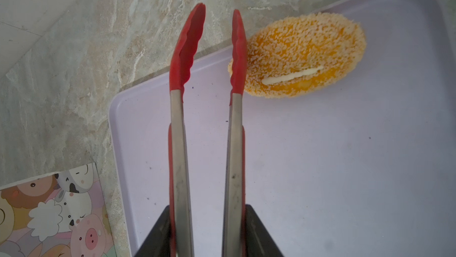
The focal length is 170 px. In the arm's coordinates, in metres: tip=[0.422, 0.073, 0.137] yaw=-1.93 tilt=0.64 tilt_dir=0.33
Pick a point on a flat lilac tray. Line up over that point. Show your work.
Flat lilac tray: pixel (314, 164)
Where the gripper would land: (205, 215)
Offset right in the picture: about 0.067 m
Offset up in the picture: about 0.008 m
Picture right, in the arm's axes = (cos(yaw), sin(yaw)) = (cos(-1.93), sin(-1.93)) = (-0.352, -0.936)
Picture up, in the arm's axes = (-sin(yaw), cos(yaw)) = (0.936, -0.352)
Move = offset right * picture right + offset up * picture up = 0.067 * (-0.352, -0.936) + 0.008 * (0.936, -0.352) = (-0.016, -0.066) m
Target = tip + move = (0.422, 0.073) + (-0.016, -0.066) = (0.406, 0.007) m
Length of the move = sqrt((-0.016)^2 + (-0.066)^2) = 0.068 m
Lined up before the move (within 0.02 m)? 0.068 >= 0.02, so no
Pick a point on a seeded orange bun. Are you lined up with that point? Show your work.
Seeded orange bun: pixel (303, 56)
Where the gripper would land: (205, 215)
Offset right in the picture: about 0.054 m
Offset up in the picture: about 0.095 m
Picture right, in the arm's axes = (cos(yaw), sin(yaw)) = (cos(-1.93), sin(-1.93)) = (-0.352, -0.936)
Picture up, in the arm's axes = (-sin(yaw), cos(yaw)) = (0.936, -0.352)
Move = offset right * picture right + offset up * picture up = 0.054 * (-0.352, -0.936) + 0.095 * (0.936, -0.352) = (0.070, -0.084) m
Target = tip + move = (0.422, 0.073) + (0.070, -0.084) = (0.492, -0.011) m
Length of the move = sqrt(0.070^2 + (-0.084)^2) = 0.109 m
Lined up (within 0.02 m)? 0.109 >= 0.02, so no
